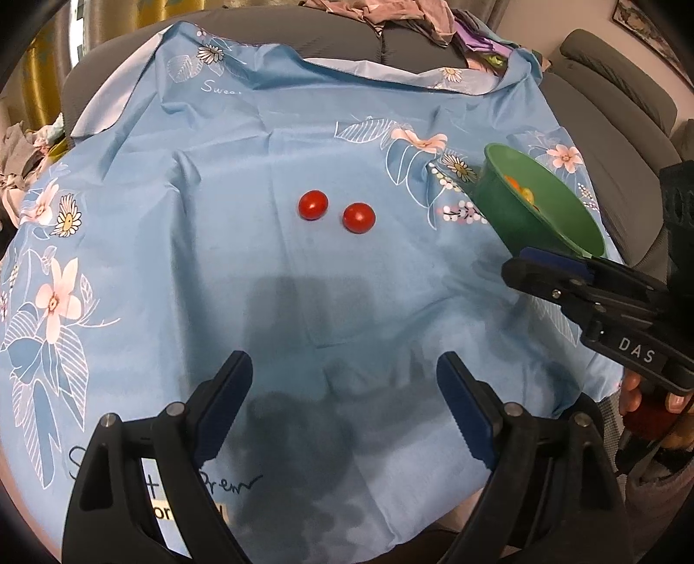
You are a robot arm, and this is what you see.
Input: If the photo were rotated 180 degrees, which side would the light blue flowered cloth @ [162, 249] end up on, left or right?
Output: right
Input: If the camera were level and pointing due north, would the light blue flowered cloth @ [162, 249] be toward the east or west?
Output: west
